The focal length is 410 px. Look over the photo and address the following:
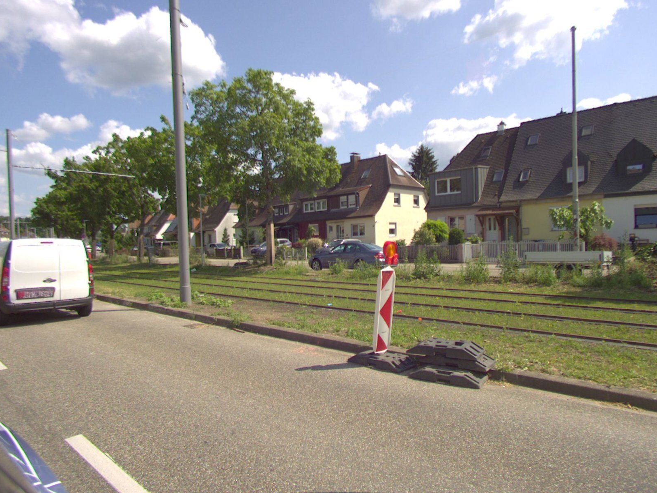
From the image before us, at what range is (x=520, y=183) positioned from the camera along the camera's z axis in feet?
89.7

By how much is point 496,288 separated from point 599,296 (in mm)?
2886

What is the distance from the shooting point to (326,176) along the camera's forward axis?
21.6 meters

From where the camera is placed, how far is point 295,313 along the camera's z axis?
32.9 ft

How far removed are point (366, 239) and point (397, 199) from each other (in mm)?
4982

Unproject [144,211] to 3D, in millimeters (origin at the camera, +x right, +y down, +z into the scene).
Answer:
(-17144, -3145, 38885)

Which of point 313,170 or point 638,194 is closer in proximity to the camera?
point 313,170

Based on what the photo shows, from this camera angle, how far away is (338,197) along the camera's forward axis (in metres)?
39.0

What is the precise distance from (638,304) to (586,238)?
14.4 m

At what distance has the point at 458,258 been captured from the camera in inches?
919

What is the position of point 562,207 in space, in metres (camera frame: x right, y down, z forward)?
(14.54, -2.34, 24.87)

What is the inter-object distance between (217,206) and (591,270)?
2590 cm

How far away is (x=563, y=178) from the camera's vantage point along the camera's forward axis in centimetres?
2543

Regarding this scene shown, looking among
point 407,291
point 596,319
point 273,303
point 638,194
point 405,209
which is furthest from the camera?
point 405,209

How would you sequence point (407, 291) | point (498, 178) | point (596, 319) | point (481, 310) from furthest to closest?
point (498, 178), point (407, 291), point (481, 310), point (596, 319)

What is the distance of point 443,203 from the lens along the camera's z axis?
30.6m

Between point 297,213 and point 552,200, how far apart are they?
26254 millimetres

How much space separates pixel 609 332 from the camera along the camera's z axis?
683 cm

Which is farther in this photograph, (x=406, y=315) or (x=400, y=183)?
(x=400, y=183)

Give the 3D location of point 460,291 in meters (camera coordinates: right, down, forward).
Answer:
(4.28, 1.41, 13.14)

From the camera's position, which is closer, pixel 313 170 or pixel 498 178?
pixel 313 170

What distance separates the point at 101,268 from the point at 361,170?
114 ft

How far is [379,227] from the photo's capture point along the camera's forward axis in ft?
117
